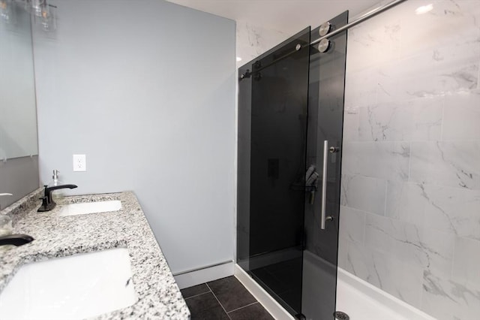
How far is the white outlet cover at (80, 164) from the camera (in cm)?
166.7
